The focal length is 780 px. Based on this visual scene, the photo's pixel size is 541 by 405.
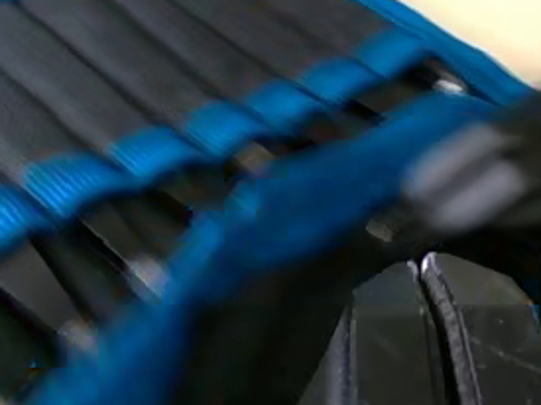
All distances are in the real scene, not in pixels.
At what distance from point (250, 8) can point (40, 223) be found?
0.312 ft

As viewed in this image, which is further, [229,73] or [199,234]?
[229,73]

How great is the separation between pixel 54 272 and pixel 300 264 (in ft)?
0.140

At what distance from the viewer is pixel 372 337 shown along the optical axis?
0.072 metres

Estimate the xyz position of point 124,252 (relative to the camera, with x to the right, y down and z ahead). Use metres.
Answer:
(-0.025, 0.009, 0.140)

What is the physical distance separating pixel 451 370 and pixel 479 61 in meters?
0.144

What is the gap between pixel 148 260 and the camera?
0.138 m

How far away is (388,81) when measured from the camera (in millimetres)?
189

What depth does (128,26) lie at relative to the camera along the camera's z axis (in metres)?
0.198

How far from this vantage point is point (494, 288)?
3.08 inches

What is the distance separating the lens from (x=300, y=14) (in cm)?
21.1

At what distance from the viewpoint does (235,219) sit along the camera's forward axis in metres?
0.144

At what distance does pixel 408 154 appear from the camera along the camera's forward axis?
16.0 centimetres

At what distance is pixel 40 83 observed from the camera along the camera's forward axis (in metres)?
0.175

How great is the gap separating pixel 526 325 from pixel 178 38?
0.469 feet

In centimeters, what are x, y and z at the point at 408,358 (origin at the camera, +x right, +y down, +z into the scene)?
(1.2, 1.4, 6.9)

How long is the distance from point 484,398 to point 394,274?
2.3 cm

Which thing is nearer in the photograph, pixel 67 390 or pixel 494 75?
pixel 67 390

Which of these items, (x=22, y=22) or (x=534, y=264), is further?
(x=22, y=22)

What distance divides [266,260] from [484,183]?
4.2 centimetres

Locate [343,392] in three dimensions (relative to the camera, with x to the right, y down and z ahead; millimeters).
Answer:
(6, 16, 67)
